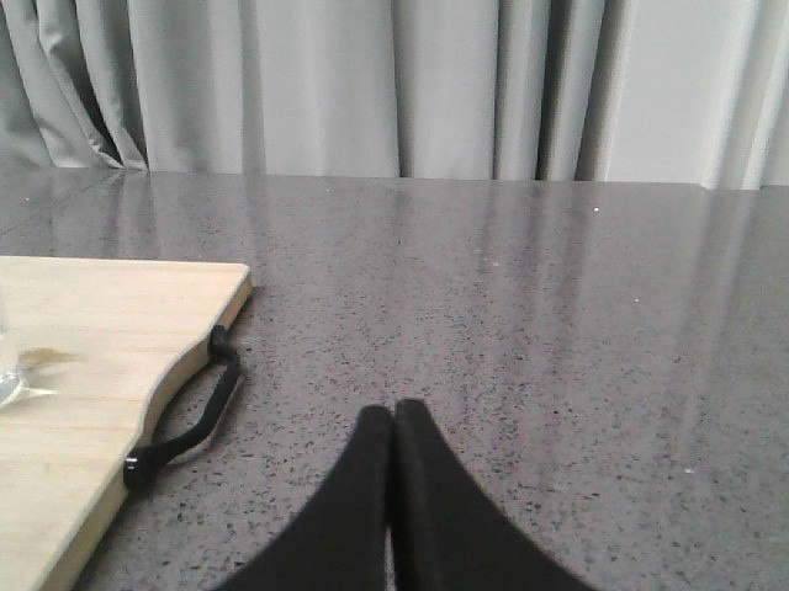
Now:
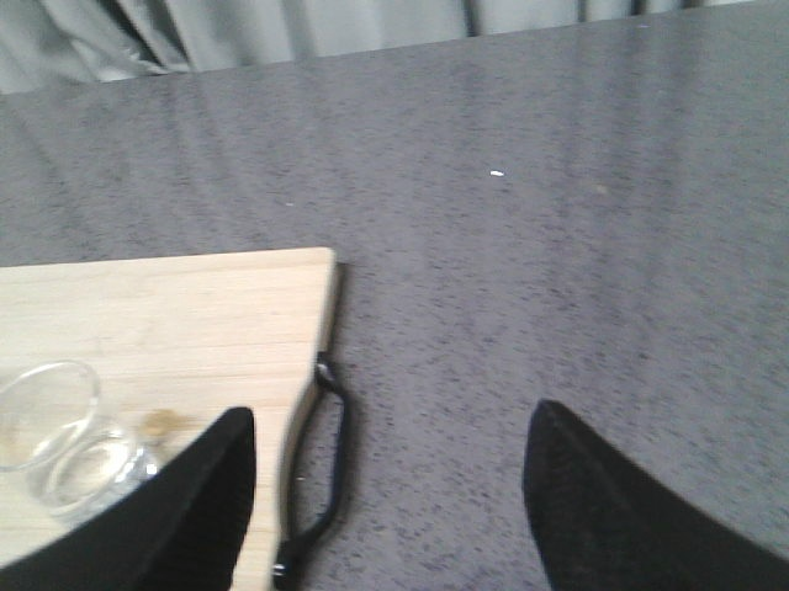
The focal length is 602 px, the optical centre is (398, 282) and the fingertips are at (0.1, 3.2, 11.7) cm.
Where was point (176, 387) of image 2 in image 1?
[64, 335]
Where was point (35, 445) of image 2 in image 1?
out of view
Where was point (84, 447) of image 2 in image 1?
out of view
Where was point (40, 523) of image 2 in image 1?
out of view
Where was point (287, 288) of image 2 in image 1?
[197, 284]
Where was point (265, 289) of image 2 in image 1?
[176, 283]
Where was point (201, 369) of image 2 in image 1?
[93, 326]
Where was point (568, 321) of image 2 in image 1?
[456, 334]
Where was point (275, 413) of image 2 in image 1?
[161, 355]
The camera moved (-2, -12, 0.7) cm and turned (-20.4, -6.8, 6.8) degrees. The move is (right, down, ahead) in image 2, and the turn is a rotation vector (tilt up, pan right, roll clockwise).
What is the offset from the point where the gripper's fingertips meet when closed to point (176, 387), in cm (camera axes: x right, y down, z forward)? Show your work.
Match in image 1: (64, 335)
Lens distortion: small
With the camera's turn undone = (64, 335) rotated by (20.4, 6.8, -6.8) degrees = (142, 155)
Disparity in y = 155 − 387 = -232 px
Pixels from centre = 155 − 282 = -127 px
Depth = (focal length × move down − pixels from centre × move ahead) / disparity = (602 × (-12) − (-127) × 0.7) / (-232) = (-7224 − (-88.9)) / (-232) = -7135.1 / (-232) = 30.8 cm
Right of the camera = (x − centre x) × depth / focal length = (176 − 398) × 30.8 / 602 = -11.4 cm
Down from the camera = (y − centre y) × depth / focal length = (387 − 282) × 30.8 / 602 = 5.4 cm
From the fingertips = (right, down, depth) − fingertips = (-11.4, 5.4, 30.8) − (0.1, 3.2, 11.7) = (-11.5, 2.2, 19.1) cm
Between the fingers? no
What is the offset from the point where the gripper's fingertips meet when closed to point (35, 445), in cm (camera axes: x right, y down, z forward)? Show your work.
Match in image 1: out of view, so can't triangulate
Depth by eye ≈ 26.1 cm
Right of the camera ≈ -15.6 cm
Down from the camera ≈ 7.0 cm
From the fingertips = (right, down, depth) − fingertips = (-15.6, 7.0, 26.1) − (0.1, 3.2, 11.7) = (-15.7, 3.8, 14.4) cm
Between the fingers? no
